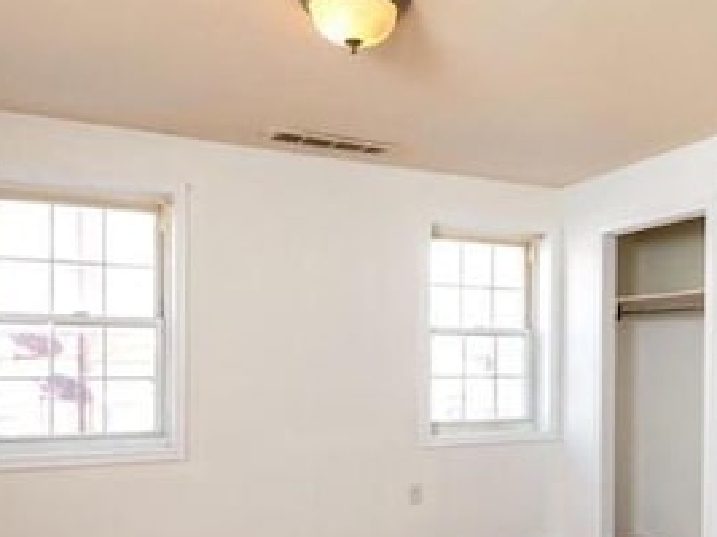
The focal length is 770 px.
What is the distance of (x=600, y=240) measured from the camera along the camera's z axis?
460 cm

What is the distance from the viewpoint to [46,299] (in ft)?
13.3

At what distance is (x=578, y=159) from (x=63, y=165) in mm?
2676

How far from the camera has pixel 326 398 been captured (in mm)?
4400

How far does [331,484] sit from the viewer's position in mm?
4354

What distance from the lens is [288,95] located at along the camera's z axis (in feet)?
11.6

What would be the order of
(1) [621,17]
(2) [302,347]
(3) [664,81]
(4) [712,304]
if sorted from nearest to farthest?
(1) [621,17] → (3) [664,81] → (4) [712,304] → (2) [302,347]

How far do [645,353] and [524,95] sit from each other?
2.59 meters

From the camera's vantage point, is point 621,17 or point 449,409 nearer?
point 621,17

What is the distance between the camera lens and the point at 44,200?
412cm

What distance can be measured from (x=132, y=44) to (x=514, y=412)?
10.5ft

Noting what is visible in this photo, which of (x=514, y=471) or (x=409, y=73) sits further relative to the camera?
(x=514, y=471)

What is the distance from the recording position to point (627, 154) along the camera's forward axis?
4.19 m

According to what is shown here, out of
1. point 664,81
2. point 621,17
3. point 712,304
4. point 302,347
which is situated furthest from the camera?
point 302,347

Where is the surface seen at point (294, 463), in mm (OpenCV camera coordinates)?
(-344, 1105, 4294)

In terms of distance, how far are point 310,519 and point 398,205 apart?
191 cm

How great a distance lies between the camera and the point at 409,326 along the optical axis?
4623 mm

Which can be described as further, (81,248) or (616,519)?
(616,519)

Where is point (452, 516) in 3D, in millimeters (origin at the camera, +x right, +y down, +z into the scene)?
(593, 1549, 4594)

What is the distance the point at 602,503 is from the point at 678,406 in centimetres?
91

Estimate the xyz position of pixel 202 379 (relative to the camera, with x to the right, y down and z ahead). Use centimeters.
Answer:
(-80, 61, 417)

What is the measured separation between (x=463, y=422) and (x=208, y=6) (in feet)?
9.87

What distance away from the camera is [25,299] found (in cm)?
402
